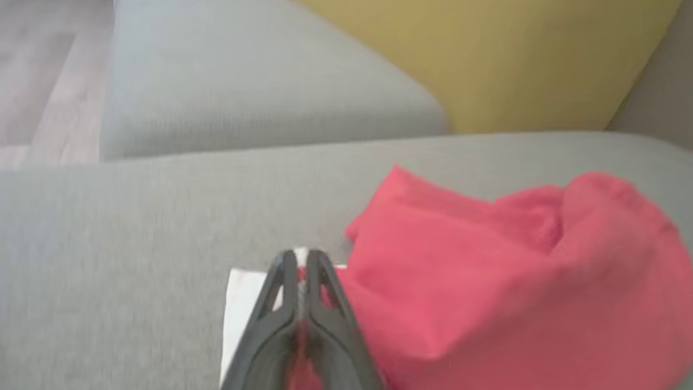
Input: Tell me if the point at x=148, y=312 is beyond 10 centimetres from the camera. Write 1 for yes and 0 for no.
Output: 1
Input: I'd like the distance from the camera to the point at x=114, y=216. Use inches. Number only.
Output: 9.9
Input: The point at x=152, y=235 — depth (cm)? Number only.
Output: 24.0
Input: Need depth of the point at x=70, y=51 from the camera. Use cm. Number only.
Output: 157.2
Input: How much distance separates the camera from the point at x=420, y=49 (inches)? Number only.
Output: 31.7
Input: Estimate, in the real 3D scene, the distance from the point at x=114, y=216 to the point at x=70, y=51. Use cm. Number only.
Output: 182.4
